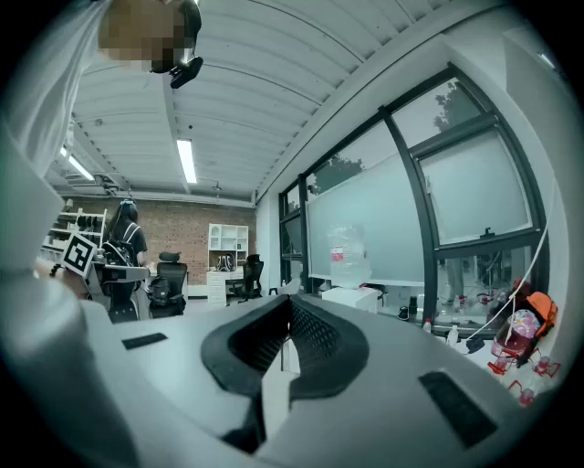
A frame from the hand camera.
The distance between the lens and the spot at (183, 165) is 1.72 meters.
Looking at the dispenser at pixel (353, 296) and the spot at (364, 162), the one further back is the spot at (364, 162).
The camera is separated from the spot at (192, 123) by 1.39 meters.
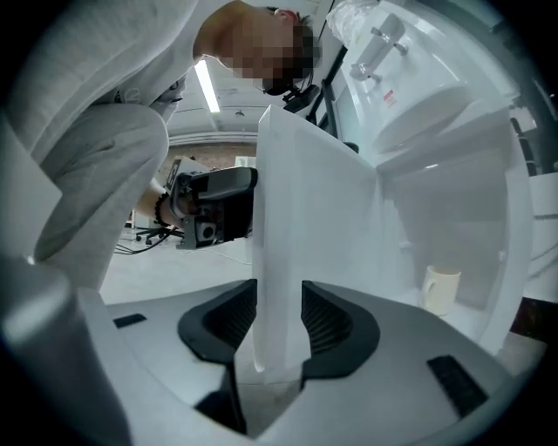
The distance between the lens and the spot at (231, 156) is 3.27 meters.
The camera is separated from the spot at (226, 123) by 2.89 meters.
